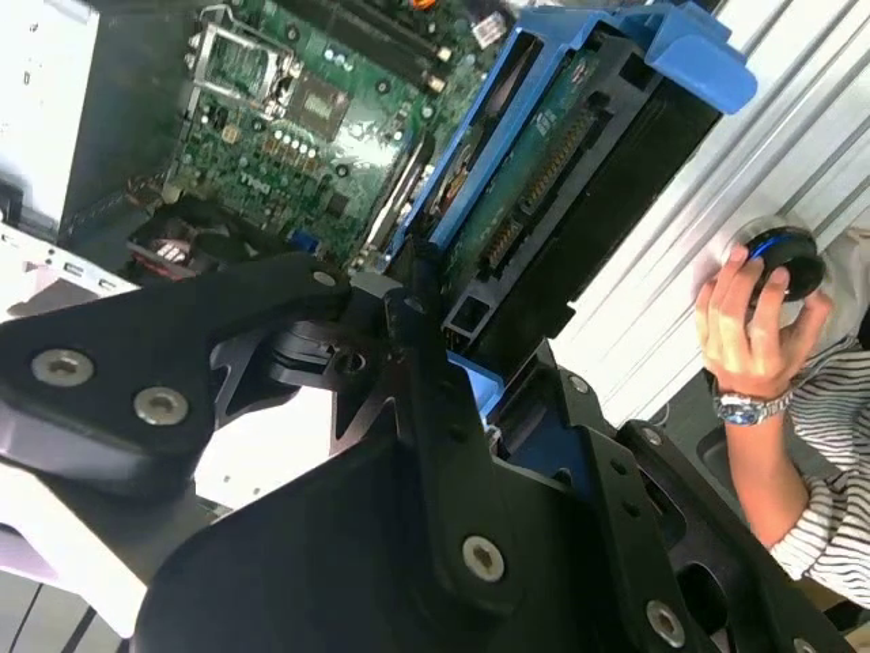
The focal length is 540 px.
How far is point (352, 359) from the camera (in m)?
0.109
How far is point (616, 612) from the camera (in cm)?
6.6
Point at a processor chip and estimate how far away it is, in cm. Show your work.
Location: (318, 105)
Edge pixels: (294, 93), (341, 120)
Apparent size = sqrt((341 - 294)^2 + (120 - 93)^2) = 54 px
Physical size: about 4.1 cm
Distance from the camera = focal length * physical size / apparent size = 540 * 4.1 / 54 = 41.0 cm
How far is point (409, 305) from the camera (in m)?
0.115
